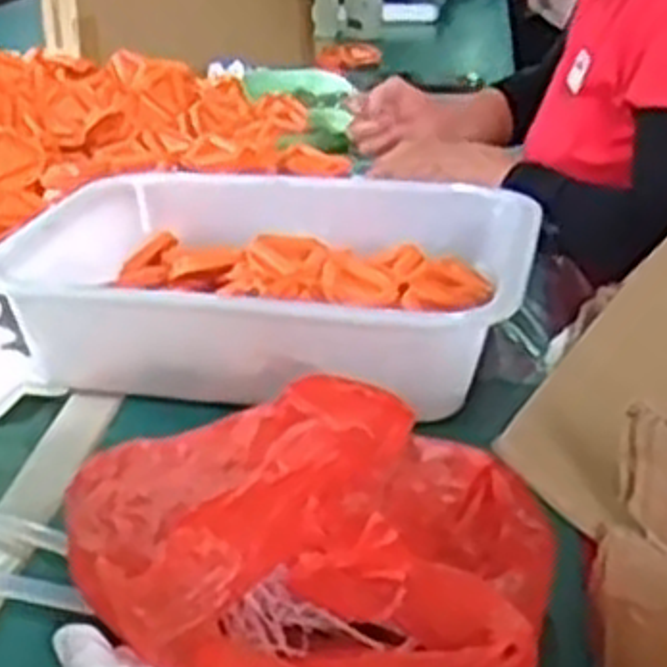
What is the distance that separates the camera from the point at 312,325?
870 millimetres

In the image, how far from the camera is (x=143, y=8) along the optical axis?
6.786ft

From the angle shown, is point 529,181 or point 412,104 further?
point 412,104

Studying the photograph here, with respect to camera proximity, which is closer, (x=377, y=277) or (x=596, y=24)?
(x=377, y=277)

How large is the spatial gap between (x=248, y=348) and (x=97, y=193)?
0.326m

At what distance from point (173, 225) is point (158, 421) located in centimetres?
26.8

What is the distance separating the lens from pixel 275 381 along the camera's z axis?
0.908 m

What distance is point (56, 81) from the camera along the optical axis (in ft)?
5.007

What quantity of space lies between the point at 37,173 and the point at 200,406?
1.537ft

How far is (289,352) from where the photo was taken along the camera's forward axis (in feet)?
2.918

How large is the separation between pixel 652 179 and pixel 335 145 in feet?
1.694

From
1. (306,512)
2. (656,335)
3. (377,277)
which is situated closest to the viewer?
(306,512)

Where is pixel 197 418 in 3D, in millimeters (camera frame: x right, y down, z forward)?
(-97, 60, 943)

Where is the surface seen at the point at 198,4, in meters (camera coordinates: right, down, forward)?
(-0.215, -0.527, 2.105)

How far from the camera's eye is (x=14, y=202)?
1259mm

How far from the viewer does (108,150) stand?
4.501 feet

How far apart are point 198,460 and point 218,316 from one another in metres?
0.130

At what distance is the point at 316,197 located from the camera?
3.730 ft

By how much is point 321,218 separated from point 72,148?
1.133 feet

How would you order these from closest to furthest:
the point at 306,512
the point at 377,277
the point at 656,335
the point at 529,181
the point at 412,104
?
the point at 306,512
the point at 656,335
the point at 377,277
the point at 529,181
the point at 412,104

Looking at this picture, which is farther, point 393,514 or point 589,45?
point 589,45

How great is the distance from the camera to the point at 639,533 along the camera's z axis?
24.48 inches

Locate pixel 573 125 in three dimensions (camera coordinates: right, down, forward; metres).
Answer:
(0.232, -0.201, 1.296)
